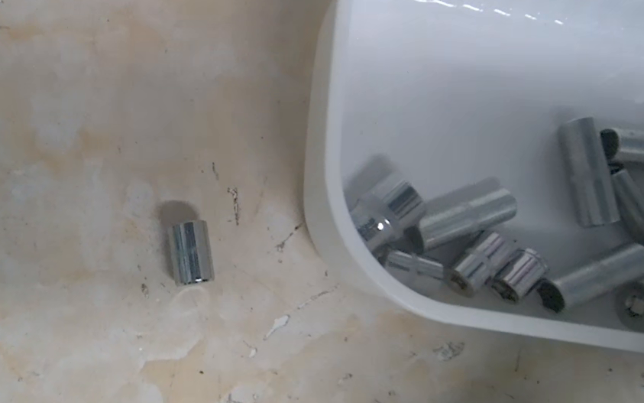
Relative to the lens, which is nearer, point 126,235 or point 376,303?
point 126,235

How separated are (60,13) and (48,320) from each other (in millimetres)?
135

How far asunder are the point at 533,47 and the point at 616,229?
92 mm

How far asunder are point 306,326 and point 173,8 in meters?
0.155

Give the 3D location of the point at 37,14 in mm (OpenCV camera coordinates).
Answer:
(-133, -84, 220)

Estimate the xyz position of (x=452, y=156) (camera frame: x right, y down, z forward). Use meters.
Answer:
(0.058, -0.019, 0.272)

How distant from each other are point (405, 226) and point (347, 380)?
0.069 meters

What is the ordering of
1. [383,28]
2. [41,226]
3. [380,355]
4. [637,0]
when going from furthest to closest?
[637,0] > [383,28] > [380,355] > [41,226]

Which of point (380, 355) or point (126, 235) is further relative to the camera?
point (380, 355)

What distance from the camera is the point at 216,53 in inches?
9.66

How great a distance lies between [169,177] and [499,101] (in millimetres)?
166

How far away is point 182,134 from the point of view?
23.3 centimetres

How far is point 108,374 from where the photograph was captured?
20.5cm

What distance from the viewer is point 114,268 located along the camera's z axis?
0.213 metres

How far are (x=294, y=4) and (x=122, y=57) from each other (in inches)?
3.48

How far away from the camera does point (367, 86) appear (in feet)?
0.863

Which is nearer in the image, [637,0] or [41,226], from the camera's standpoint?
[41,226]

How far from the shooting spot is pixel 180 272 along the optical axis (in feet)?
0.689

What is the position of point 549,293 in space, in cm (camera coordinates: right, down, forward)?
(9.8, 4.0, 26.8)

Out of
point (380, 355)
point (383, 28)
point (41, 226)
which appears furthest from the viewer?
point (383, 28)

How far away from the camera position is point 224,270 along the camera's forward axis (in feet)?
0.754

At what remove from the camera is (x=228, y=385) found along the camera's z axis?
0.222 meters

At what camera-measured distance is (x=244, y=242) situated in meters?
0.235
